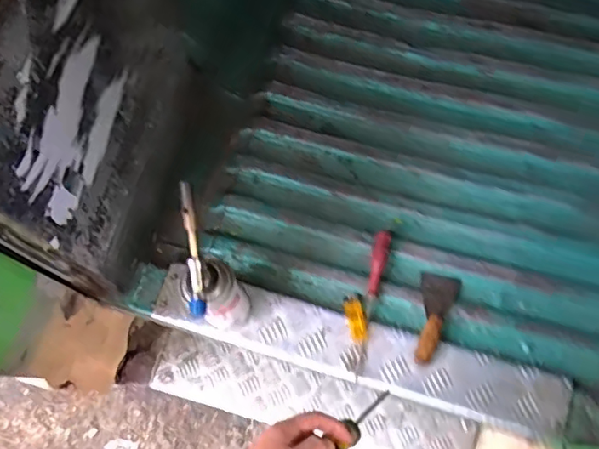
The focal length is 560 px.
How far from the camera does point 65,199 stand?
1.990 ft

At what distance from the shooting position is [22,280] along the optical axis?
2.095 feet

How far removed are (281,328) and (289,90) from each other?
38.6 centimetres

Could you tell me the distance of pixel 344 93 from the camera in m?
0.92

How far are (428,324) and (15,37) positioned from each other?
60.0 centimetres

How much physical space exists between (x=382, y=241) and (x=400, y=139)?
0.18 m

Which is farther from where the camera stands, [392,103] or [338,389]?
[338,389]

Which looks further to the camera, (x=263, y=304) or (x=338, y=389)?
(x=338, y=389)

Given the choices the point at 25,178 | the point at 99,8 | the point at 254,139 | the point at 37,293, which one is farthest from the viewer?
the point at 254,139

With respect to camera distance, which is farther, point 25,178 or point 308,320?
point 308,320

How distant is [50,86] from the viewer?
0.54 meters

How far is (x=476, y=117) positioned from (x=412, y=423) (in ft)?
1.77

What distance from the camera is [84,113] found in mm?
612

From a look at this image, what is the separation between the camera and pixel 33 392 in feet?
3.95

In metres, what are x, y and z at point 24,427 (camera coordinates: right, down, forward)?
(-0.585, 0.431, 1.192)

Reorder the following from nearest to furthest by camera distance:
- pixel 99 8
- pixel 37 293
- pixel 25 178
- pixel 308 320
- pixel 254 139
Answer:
pixel 25 178 → pixel 99 8 → pixel 37 293 → pixel 308 320 → pixel 254 139

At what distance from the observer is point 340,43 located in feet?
3.11

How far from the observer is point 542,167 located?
872 mm

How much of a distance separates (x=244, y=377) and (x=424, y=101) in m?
0.58

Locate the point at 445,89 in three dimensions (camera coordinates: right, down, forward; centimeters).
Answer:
(23.6, -21.8, 90.6)

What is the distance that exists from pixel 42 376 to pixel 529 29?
92.5 centimetres

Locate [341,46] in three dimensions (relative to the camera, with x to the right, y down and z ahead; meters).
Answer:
(0.071, -0.301, 0.945)

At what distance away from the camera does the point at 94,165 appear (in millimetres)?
652
